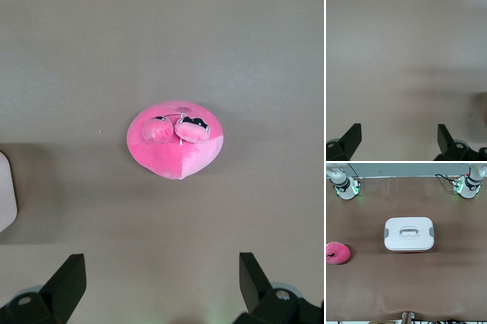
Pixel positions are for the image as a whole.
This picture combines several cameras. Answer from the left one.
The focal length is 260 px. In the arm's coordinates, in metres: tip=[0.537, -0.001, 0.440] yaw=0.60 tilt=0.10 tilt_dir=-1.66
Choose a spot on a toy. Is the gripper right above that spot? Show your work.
Toy: at (175, 139)
Going straight down, the gripper lands at: (182, 164)
Error right in the image ≈ -0.010 m
Error up in the image ≈ 0.047 m
Image right, in the arm's axes = (cos(yaw), sin(yaw)) = (cos(0.60), sin(0.60)) = (0.825, 0.565)
Image up, in the arm's axes = (-sin(yaw), cos(yaw)) = (-0.565, 0.825)
Move = error right * image right + error up * image up = -0.010 * (0.825, 0.565) + 0.047 * (-0.565, 0.825) = (-0.035, 0.033) m
Target = tip + move = (0.537, -0.001) + (-0.035, 0.033) = (0.502, 0.032) m
Length of the move = sqrt((-0.035)^2 + 0.033^2) = 0.048 m
Lined up (within 0.02 m)? 0.048 >= 0.02, so no
